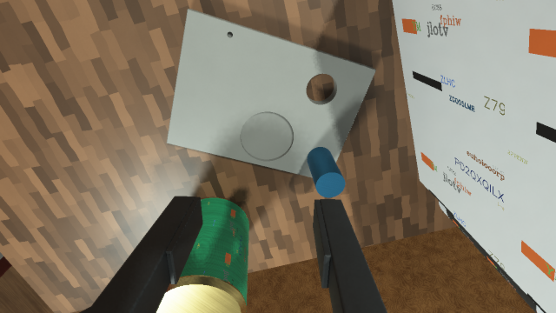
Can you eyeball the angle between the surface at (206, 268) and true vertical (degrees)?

0 degrees

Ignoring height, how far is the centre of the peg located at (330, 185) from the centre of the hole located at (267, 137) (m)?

0.055 metres

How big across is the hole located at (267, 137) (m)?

0.049 metres

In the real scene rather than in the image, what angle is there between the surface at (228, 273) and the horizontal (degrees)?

90 degrees

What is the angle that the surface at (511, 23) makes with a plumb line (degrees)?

0 degrees

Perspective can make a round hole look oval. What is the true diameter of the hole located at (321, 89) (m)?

0.027 metres

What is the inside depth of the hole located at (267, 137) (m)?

0.004 metres

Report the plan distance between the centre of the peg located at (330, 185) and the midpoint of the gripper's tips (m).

0.080 metres

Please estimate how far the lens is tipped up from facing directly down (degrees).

27 degrees

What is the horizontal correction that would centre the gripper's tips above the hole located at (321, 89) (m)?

0.057 metres

